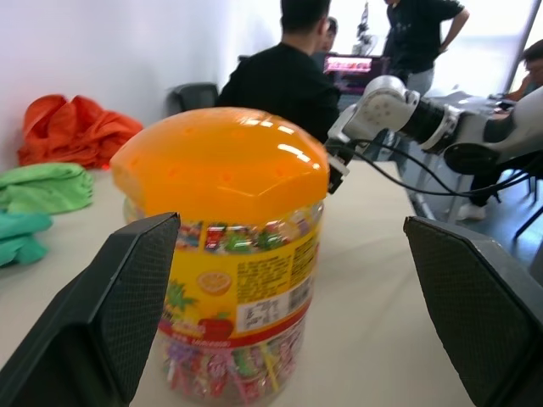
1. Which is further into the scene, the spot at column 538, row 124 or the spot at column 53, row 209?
Farther: the spot at column 53, row 209
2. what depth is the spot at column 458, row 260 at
Approximately 74 millimeters.
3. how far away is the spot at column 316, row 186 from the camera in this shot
Somewhere near 193 millimeters.
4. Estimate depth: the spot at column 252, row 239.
About 179 millimeters from the camera.
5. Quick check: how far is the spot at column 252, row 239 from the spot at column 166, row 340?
104 millimeters
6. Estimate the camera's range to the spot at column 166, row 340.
The depth is 224 millimeters.
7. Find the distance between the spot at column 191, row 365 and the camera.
It's about 230 millimeters away.
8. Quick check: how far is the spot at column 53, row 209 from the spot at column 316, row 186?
546 millimeters or so.
